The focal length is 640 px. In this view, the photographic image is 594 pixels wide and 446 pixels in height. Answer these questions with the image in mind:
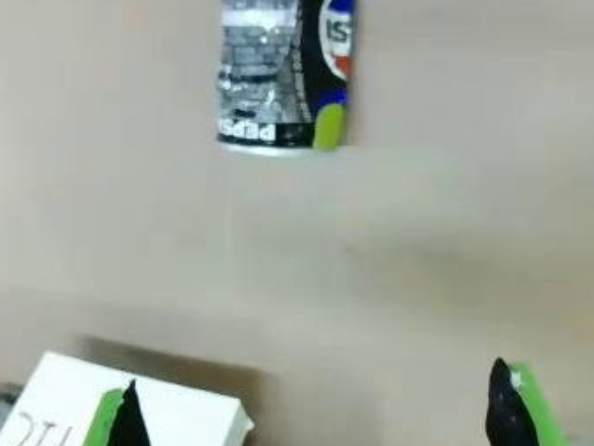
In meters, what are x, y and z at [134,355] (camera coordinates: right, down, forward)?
(-0.088, 0.072, 0.334)

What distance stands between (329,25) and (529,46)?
81 millimetres

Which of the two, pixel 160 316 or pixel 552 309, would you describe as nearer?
pixel 552 309

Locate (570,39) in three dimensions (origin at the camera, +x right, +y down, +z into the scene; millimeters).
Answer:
(109, -74, 233)

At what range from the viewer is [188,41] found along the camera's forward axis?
29.3 cm

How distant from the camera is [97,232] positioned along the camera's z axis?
1.081ft

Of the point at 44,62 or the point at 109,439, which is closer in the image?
the point at 109,439

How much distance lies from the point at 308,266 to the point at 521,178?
10.2 cm

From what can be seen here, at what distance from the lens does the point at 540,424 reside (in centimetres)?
11.2

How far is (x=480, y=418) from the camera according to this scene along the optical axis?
270mm

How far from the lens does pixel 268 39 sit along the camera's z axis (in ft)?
0.760

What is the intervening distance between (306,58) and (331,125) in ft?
0.093

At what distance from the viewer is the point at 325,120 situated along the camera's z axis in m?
0.243

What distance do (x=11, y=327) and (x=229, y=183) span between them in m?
0.182

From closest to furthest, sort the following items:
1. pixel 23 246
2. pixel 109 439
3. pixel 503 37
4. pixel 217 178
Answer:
pixel 109 439 < pixel 503 37 < pixel 217 178 < pixel 23 246

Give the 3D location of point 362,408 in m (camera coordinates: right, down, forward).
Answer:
(0.031, 0.087, 0.290)

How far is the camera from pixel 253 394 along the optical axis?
1.018 feet

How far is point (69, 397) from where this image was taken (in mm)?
295

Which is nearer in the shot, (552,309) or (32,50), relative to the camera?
(552,309)

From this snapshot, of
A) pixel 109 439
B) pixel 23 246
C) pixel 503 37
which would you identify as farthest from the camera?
pixel 23 246

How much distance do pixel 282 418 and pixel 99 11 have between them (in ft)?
0.748

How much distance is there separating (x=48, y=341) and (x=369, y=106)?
0.233 m

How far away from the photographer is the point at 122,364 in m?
0.338
